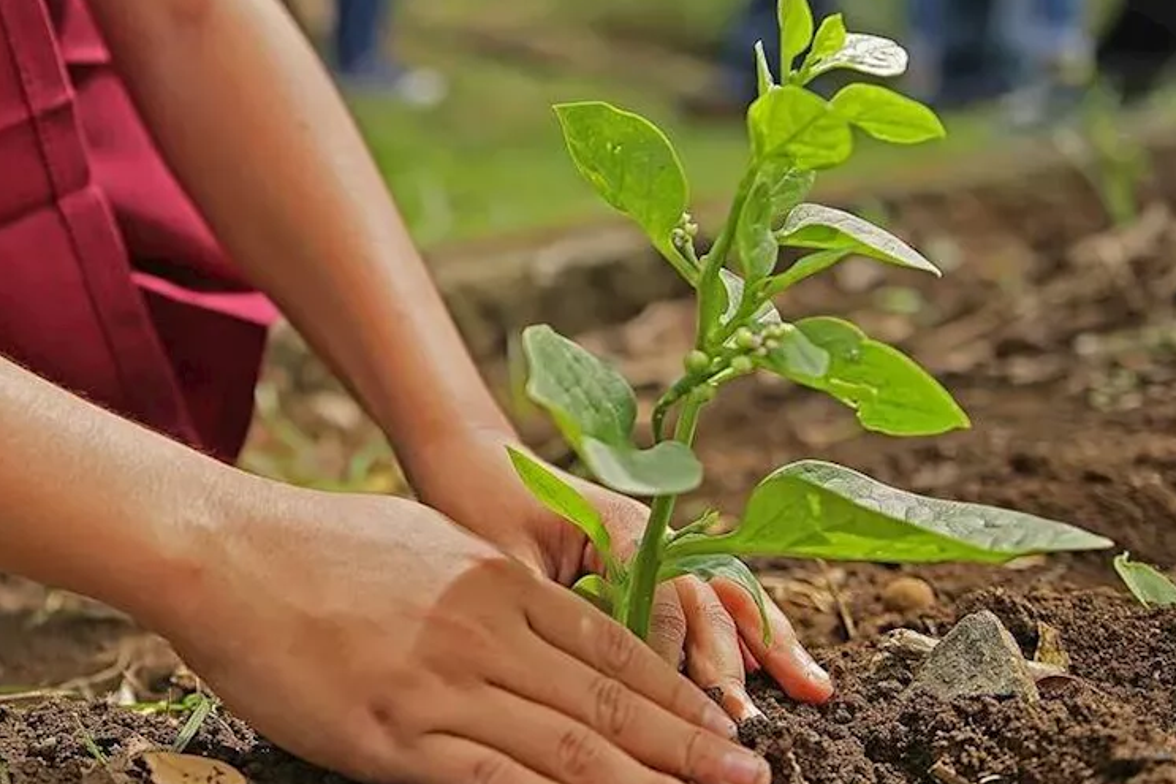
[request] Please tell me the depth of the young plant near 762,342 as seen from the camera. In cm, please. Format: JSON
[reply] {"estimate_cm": 91.7}
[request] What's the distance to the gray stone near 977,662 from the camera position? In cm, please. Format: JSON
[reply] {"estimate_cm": 100.7}
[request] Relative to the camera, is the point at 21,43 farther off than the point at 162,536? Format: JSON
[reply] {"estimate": true}
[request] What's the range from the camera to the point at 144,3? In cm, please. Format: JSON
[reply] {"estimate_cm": 122.8}
